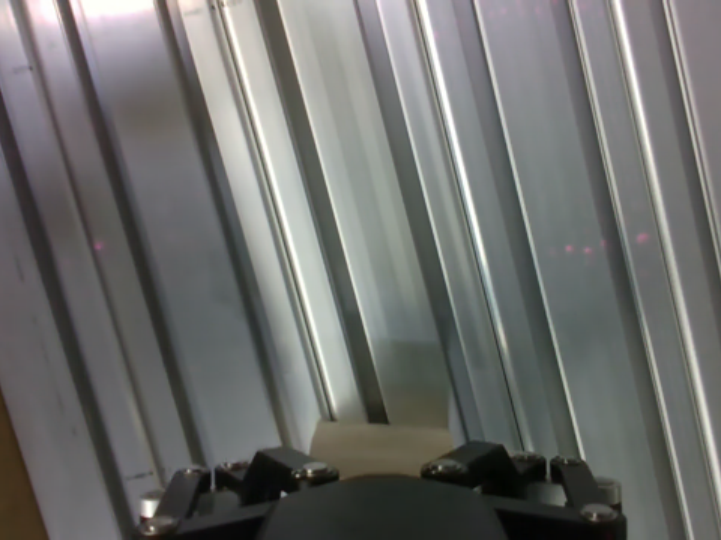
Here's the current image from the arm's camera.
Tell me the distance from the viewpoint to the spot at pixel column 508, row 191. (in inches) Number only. 11.4
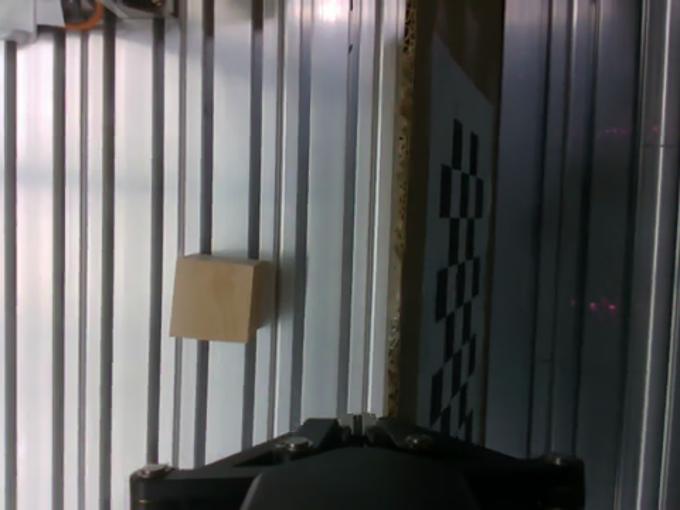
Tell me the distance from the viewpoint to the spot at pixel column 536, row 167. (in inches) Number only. 21.2
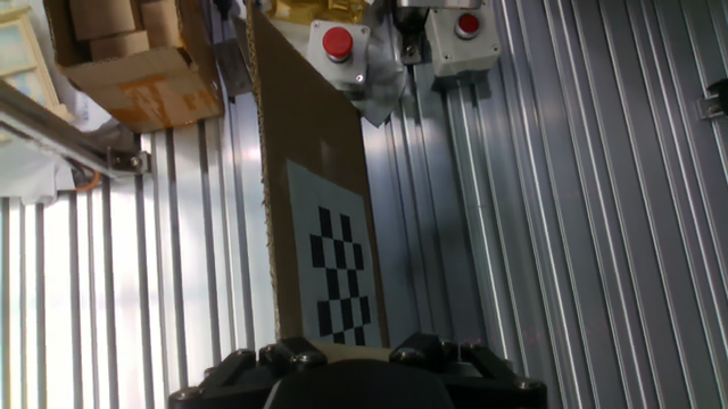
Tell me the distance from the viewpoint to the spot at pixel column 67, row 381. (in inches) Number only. 23.5
